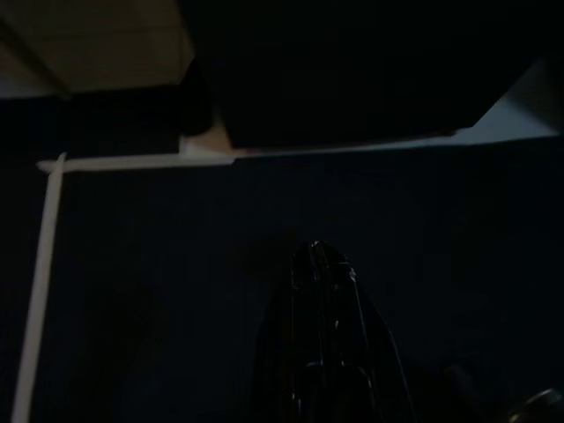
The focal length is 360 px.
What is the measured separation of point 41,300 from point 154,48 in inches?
24.20

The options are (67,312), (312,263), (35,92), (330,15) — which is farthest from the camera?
(35,92)

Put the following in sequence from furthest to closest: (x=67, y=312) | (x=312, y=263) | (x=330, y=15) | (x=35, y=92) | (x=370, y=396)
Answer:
(x=35, y=92)
(x=67, y=312)
(x=330, y=15)
(x=312, y=263)
(x=370, y=396)

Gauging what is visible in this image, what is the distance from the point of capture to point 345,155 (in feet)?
2.632

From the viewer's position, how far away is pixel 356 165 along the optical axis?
0.794m

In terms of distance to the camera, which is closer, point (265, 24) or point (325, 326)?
point (325, 326)

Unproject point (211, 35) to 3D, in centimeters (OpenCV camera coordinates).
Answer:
(-8.9, -21.0, 44.1)

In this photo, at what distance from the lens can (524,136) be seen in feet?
2.611

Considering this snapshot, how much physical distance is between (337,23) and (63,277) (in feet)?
2.206

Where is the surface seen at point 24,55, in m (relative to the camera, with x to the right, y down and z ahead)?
(-0.525, -0.307, 0.726)

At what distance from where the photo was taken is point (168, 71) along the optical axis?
852 millimetres

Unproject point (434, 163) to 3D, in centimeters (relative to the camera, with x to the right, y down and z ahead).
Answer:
(32.8, -9.7, 78.6)

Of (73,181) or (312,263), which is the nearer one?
(312,263)

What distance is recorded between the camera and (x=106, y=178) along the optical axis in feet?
2.550

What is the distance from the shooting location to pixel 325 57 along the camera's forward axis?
0.493 meters

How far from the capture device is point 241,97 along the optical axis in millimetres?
561

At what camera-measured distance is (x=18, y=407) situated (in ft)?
2.092

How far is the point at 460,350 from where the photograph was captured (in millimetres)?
631

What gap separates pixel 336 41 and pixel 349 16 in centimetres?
4.0

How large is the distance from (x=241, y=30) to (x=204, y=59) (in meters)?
0.070

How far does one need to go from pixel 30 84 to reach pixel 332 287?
40.72 inches

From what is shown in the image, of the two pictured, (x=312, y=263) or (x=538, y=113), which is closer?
(x=312, y=263)

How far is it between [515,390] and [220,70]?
27.56 inches
